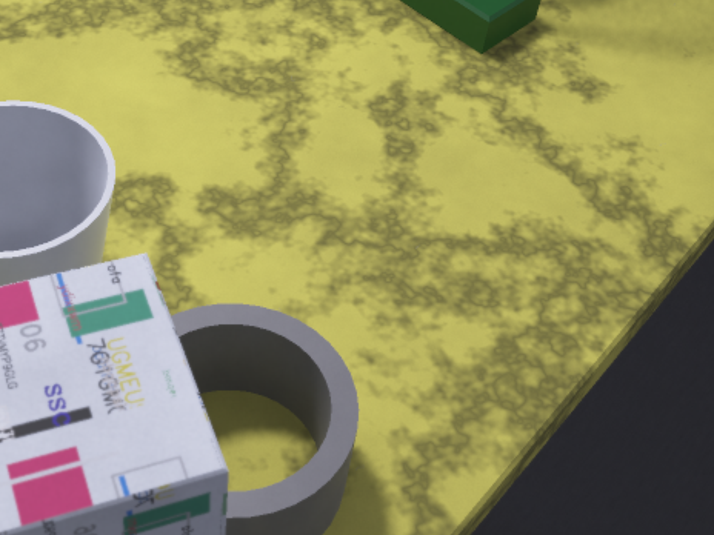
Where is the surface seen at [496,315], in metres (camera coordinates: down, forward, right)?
(0.023, 0.549, 0.065)

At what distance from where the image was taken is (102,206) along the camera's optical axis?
455 mm

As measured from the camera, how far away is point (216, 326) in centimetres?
46.8

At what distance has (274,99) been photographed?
2.060 feet

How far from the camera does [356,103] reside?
63.3 centimetres

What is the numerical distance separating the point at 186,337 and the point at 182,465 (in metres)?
0.209

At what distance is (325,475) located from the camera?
1.409 feet

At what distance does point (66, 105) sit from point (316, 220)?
150 mm

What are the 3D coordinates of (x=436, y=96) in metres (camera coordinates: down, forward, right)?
(-0.094, 0.644, 0.043)

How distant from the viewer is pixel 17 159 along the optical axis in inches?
19.81

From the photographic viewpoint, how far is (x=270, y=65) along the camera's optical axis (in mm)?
645

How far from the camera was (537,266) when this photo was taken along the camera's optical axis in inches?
22.50

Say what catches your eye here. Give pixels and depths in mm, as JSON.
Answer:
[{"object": "cup", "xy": [5, 194], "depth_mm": 513}, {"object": "box", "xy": [60, 460], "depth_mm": 257}]

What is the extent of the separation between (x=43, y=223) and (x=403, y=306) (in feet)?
0.559
